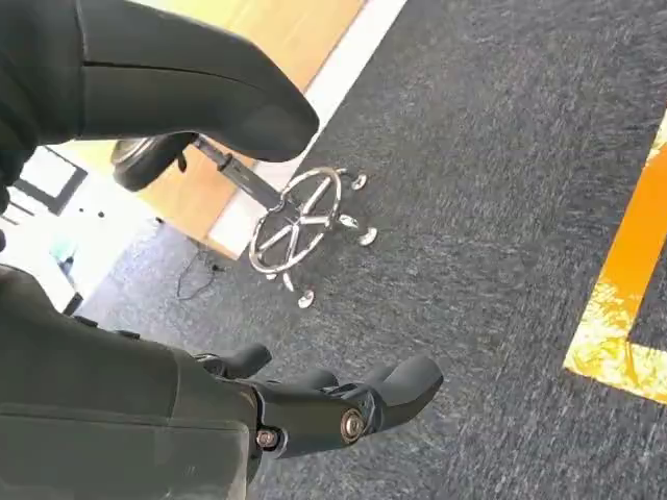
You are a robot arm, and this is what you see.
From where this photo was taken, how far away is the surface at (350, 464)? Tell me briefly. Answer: The surface at (350, 464) sits about 733 millimeters away.
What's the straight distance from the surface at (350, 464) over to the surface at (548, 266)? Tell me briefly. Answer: Approximately 440 millimeters.
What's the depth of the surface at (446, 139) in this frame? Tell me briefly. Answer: Around 974 millimeters.
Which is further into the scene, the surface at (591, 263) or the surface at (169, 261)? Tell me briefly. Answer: The surface at (169, 261), I'd say.
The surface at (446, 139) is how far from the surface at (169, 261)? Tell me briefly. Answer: I get 1287 millimeters.
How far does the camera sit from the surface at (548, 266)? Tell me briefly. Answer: Estimated at 678 millimeters.
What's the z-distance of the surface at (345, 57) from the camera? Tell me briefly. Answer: Its depth is about 1431 millimeters.
